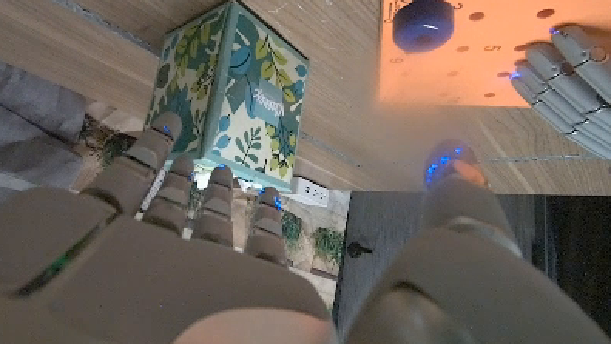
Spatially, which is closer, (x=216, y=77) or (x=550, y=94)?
(x=216, y=77)

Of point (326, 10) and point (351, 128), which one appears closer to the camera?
point (326, 10)

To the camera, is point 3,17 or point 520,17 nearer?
point 520,17

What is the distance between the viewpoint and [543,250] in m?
1.643

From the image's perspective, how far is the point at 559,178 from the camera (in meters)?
0.607

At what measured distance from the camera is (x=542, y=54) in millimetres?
281

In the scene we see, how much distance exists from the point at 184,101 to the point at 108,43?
6.74 inches

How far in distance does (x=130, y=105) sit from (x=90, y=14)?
0.819ft

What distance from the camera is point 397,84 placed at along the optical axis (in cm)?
36.3

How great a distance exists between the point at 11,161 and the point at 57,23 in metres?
0.247

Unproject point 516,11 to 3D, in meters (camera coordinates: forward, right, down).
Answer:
(0.255, 0.136, -0.099)

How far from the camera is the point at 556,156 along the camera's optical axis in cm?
52.1

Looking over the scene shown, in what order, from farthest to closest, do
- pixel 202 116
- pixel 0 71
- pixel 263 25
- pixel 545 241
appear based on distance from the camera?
pixel 545 241 > pixel 0 71 > pixel 263 25 > pixel 202 116

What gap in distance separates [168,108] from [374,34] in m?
0.187

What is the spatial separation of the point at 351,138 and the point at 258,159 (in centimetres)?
29.3

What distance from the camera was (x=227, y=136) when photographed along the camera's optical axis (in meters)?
0.261

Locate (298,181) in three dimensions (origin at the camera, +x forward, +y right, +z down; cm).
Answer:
(86.9, -2.5, 2.0)

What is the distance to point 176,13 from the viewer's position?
0.296 m

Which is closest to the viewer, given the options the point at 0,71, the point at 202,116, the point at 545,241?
the point at 202,116

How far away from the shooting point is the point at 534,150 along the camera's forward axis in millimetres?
516

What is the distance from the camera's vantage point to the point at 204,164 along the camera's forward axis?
0.252 m

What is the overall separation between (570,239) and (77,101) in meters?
1.789

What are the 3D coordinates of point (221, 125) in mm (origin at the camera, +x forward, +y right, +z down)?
(255, -65, -33)
